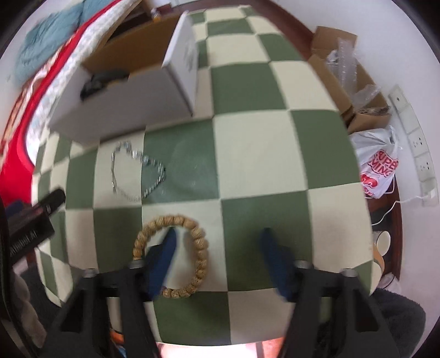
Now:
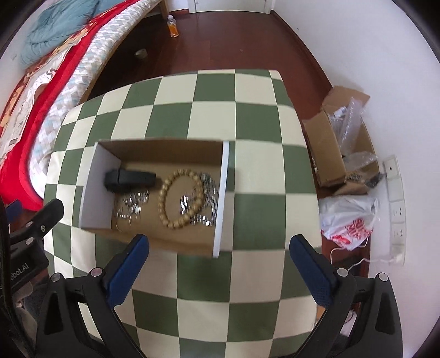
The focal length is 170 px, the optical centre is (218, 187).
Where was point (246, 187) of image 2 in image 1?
[222, 61]
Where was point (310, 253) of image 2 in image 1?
on the gripper
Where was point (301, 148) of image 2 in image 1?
[278, 35]
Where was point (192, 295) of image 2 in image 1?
[161, 193]
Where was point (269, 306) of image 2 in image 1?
[291, 203]
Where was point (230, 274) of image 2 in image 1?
[213, 147]
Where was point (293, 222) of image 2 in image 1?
[288, 82]
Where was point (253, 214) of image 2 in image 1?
[234, 79]
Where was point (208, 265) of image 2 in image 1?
[180, 142]
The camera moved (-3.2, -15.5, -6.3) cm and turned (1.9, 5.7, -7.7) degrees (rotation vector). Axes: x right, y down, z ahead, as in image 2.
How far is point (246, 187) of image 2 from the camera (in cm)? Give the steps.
In image 1: (222, 61)
Lens distortion: too large to triangulate
Estimated depth ≈ 24.3 cm
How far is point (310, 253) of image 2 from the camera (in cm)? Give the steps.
In image 1: it moves with the camera, so can't triangulate
Estimated depth ≈ 8.2 cm
